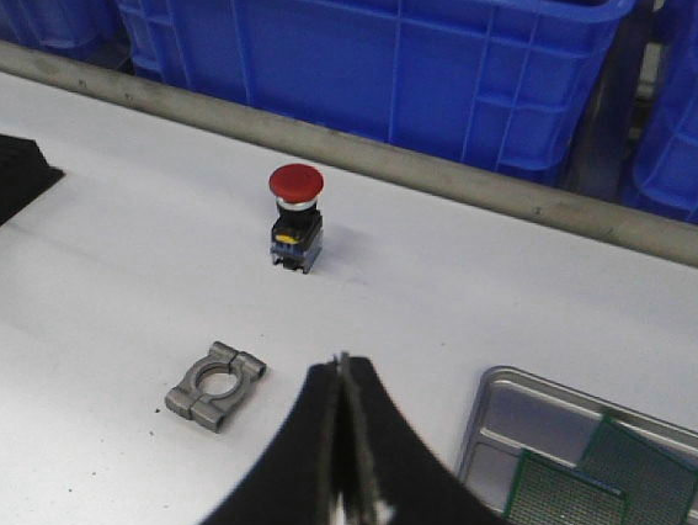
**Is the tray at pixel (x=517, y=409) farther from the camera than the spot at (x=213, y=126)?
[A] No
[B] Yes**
[A] No

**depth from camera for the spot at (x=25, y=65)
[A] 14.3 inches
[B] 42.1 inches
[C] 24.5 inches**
[C] 24.5 inches

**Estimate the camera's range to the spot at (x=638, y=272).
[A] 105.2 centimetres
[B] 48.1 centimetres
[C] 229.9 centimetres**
[B] 48.1 centimetres

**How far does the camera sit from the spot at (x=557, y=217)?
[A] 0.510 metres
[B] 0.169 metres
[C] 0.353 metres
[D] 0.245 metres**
[A] 0.510 metres

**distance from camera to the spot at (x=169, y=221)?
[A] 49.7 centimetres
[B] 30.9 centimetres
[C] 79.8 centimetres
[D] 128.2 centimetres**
[A] 49.7 centimetres

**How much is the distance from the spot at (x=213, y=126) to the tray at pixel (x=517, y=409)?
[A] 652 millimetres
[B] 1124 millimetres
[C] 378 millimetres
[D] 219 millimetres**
[C] 378 millimetres

